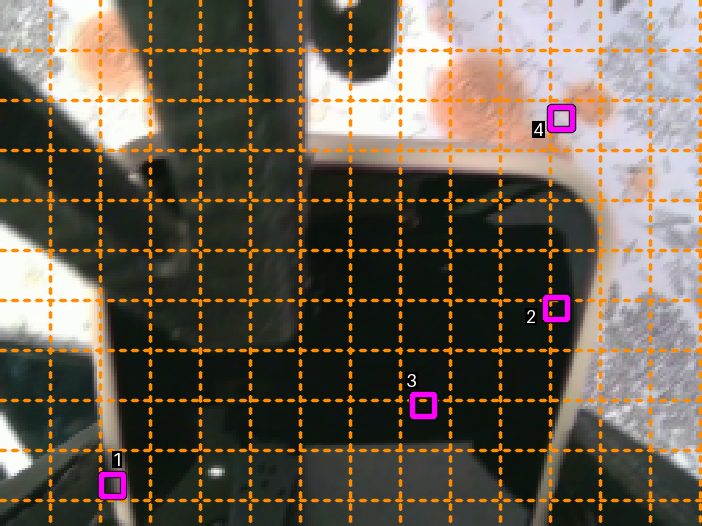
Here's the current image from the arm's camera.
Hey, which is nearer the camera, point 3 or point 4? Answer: Point 3
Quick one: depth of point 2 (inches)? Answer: 3.0 in
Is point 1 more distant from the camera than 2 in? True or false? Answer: True
